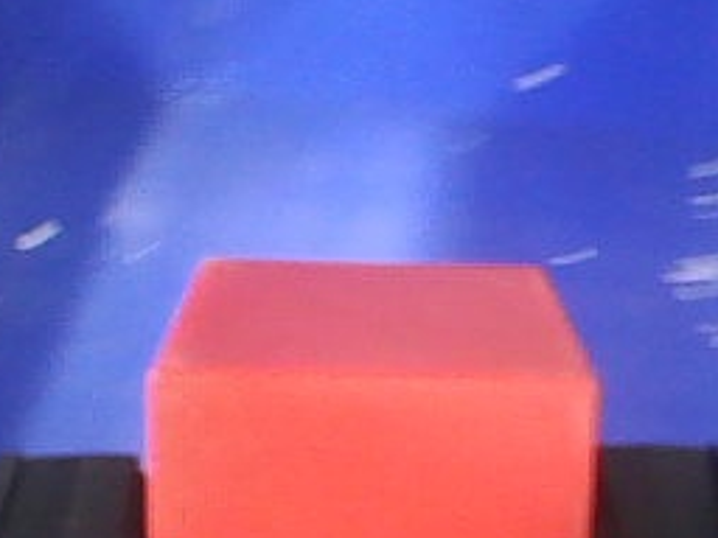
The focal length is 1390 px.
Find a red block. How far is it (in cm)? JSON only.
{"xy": [371, 525], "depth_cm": 10.7}
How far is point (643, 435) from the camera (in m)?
0.454
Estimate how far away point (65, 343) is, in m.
0.484
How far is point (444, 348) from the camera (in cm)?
11.0
